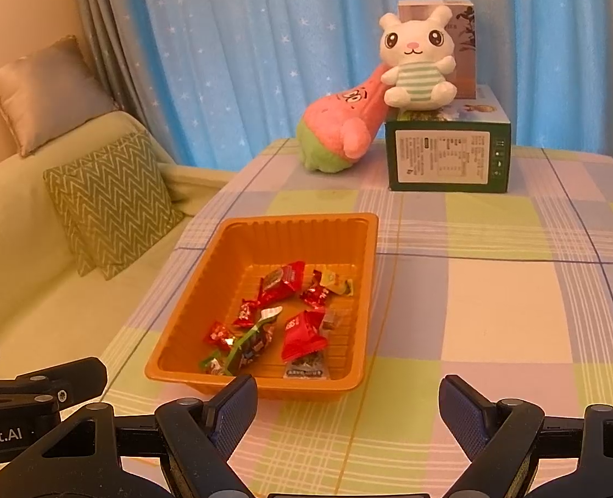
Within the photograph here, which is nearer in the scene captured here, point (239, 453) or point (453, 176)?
point (239, 453)

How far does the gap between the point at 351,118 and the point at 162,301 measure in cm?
44.8

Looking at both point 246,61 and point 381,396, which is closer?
point 381,396

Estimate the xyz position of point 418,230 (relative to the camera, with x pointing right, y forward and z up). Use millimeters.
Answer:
(162, 585, 28)

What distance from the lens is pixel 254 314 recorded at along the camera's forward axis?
0.49 meters

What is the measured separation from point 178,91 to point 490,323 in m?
1.36

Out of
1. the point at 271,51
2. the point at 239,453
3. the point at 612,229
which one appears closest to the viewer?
the point at 239,453

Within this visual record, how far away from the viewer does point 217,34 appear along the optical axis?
1181mm

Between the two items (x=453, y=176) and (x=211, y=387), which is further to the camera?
(x=453, y=176)

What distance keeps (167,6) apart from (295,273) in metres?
1.20

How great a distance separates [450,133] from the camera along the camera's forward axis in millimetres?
603

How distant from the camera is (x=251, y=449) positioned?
35.5 centimetres

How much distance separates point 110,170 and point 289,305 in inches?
39.94

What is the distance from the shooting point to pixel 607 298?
0.41m

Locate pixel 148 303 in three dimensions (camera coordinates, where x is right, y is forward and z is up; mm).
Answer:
(-229, 560, -74)

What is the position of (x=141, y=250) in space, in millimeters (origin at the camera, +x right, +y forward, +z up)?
(-557, 1313, 2)

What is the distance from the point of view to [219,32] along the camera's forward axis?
1158mm

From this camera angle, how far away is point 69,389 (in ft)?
0.51

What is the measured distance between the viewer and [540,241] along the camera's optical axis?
519mm

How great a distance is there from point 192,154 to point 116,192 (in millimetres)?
409

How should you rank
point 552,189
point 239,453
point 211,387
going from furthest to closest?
point 552,189 → point 211,387 → point 239,453

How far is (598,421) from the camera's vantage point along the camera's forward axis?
0.07 metres

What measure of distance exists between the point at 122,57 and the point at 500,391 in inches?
64.13
